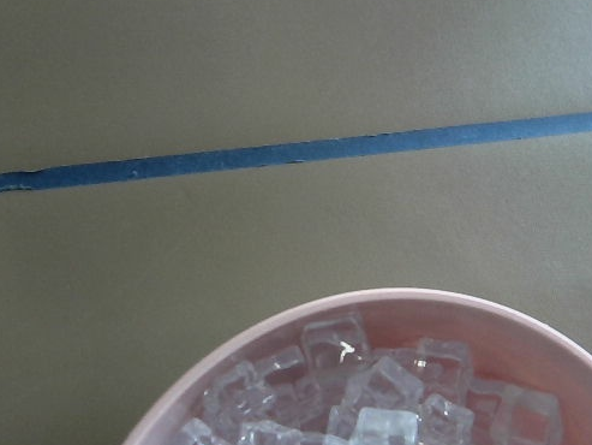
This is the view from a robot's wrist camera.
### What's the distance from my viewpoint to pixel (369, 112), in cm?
around 28.2 centimeters

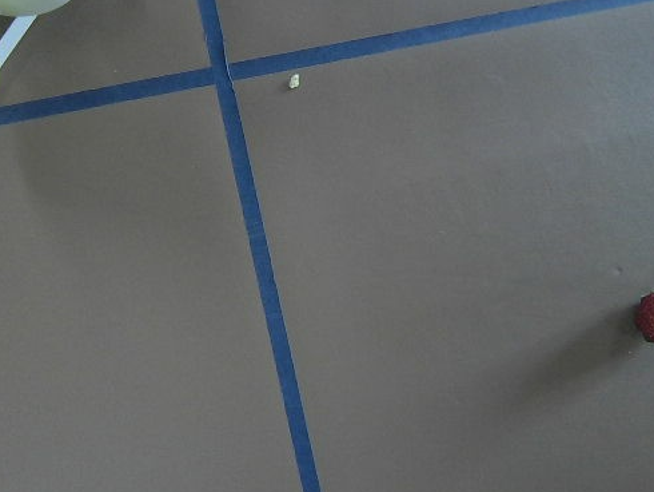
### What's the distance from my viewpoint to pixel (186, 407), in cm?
around 35.2 centimeters

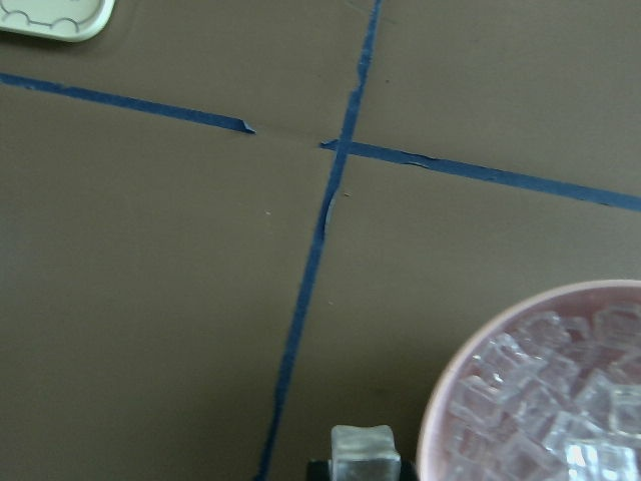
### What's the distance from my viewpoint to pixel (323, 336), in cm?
around 34.6 centimeters

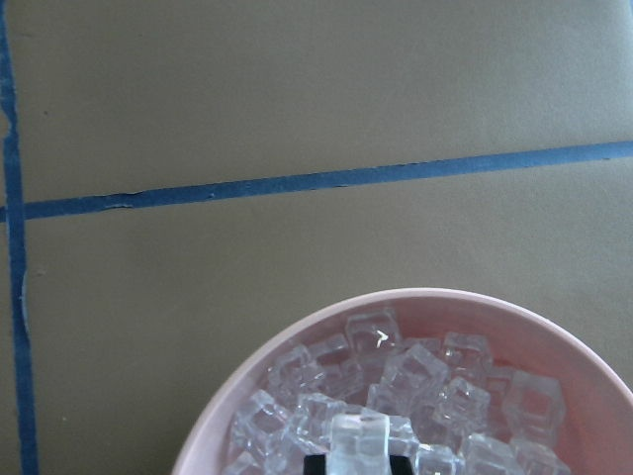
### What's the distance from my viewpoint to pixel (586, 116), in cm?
around 29.3 centimeters

